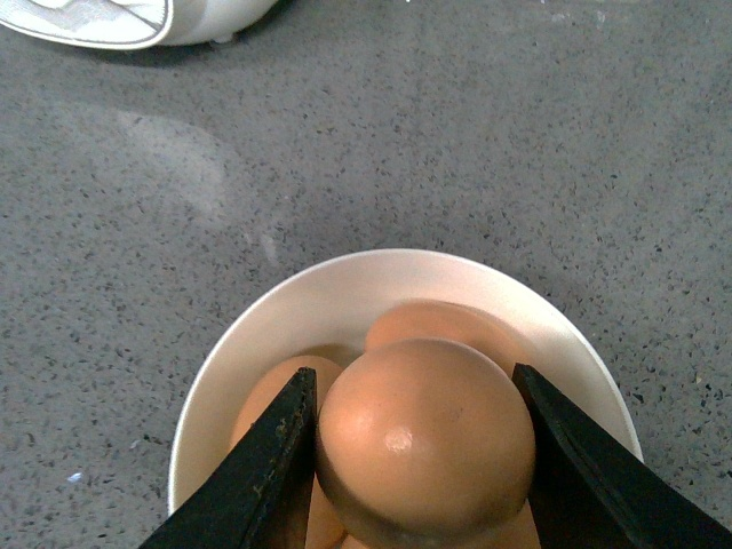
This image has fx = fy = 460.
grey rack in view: no
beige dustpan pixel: not in the image
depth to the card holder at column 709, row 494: not in view
